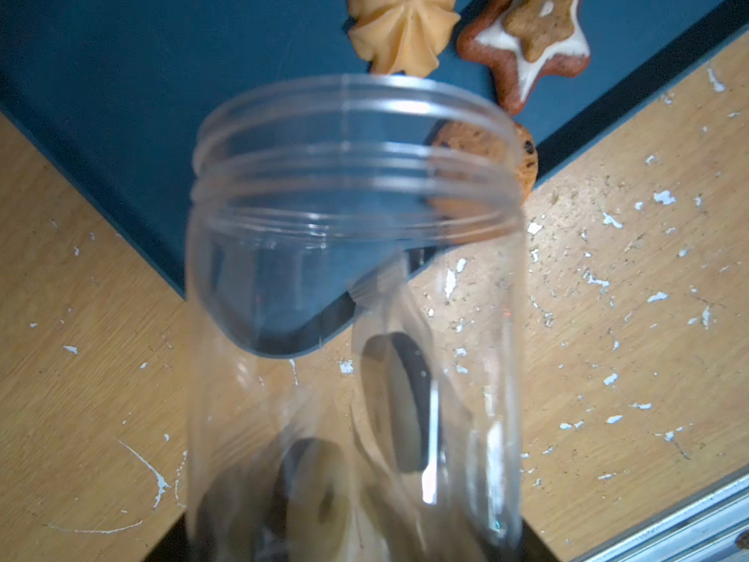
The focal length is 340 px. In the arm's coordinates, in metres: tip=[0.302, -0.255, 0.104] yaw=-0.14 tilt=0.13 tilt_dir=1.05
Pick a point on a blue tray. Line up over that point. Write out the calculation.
Blue tray: at (105, 65)
Going straight down, the gripper lands at: (335, 330)
Gap right in the picture ≈ -0.090 m
Gap up in the picture ≈ 0.114 m
Picture right, in the arm's axes = (cos(yaw), sin(yaw)) = (cos(-0.14), sin(-0.14)) = (0.990, -0.140)
Picture up, in the arm's axes = (-sin(yaw), cos(yaw)) = (0.140, 0.990)
Move = gap right × picture right + gap up × picture up = -0.090 × (0.990, -0.140) + 0.114 × (0.140, 0.990) = (-0.073, 0.125) m
New position = tip + move = (0.302, -0.255) + (-0.073, 0.125) = (0.229, -0.130) m
Length of the move = √((-0.073)² + 0.125²) = 0.145 m
Lined up before the move (within 0.02 m)? 0.145 ≥ 0.02, so no
